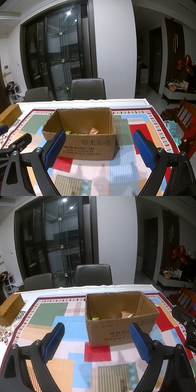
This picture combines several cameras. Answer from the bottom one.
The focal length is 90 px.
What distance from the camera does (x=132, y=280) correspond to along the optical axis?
4.970 feet

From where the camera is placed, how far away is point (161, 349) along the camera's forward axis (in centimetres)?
5.9

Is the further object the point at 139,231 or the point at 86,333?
the point at 139,231

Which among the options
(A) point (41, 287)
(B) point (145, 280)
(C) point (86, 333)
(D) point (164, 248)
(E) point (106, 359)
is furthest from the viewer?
(B) point (145, 280)

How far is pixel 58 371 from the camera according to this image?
217mm

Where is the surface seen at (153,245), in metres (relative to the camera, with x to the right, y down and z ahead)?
(1.758, -1.576, 2.271)

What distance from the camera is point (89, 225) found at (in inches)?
44.54

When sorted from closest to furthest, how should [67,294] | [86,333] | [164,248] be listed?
[86,333] < [67,294] < [164,248]

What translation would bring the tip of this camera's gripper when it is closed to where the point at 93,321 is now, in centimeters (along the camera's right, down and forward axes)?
(-0.9, 3.0, 10.5)

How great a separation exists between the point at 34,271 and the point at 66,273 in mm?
909

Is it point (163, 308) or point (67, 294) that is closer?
point (163, 308)

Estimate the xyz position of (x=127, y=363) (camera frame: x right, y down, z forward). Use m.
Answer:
(0.104, 0.242, 0.243)

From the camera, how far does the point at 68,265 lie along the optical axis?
4.905 feet

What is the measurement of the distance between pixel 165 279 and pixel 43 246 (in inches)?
106.81

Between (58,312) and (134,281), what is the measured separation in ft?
8.116

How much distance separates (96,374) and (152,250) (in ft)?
10.688

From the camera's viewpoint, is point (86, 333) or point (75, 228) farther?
point (75, 228)

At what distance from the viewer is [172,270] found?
1.953 meters

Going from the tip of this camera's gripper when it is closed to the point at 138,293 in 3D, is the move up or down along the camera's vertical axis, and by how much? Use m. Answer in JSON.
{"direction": "up", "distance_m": 0.044}

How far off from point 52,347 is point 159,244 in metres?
2.928

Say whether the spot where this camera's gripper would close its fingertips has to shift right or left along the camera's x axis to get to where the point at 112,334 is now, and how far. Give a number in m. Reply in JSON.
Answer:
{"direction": "right", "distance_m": 0.047}

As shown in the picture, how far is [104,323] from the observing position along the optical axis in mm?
240

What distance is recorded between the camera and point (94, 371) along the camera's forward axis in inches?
9.03

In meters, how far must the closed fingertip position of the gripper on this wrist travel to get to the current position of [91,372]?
0.239

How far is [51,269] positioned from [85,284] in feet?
3.224

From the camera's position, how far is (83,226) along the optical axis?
114.1 centimetres

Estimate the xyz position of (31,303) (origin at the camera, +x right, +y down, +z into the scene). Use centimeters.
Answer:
(-50.5, 6.5, 57.2)
